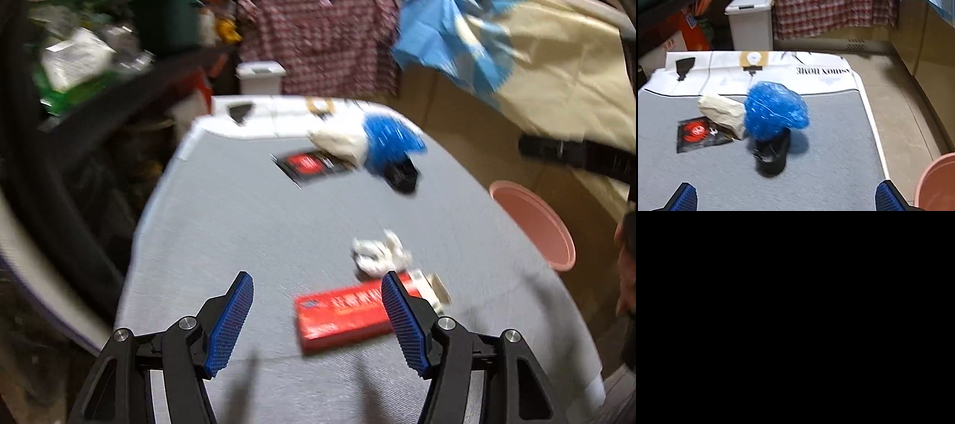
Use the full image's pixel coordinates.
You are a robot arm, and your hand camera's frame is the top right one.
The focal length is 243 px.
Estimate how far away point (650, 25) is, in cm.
48.7
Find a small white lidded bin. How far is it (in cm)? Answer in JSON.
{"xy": [750, 21], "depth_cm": 95.7}
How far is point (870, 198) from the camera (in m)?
0.25
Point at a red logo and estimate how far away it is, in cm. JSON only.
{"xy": [700, 133], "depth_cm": 35.4}
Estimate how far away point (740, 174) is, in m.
0.30
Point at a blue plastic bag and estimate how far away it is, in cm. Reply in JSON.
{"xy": [775, 109], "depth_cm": 30.1}
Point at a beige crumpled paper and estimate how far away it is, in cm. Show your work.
Pixel: (724, 109)
Opposite edges: (717, 124), (733, 99)
Size in pixels = sqrt((733 - 717)^2 + (124 - 99)^2) = 30 px
True size: about 4.4 cm
Depth = focal length * true size / size in pixels = 243 * 4.4 / 30 = 35.6 cm
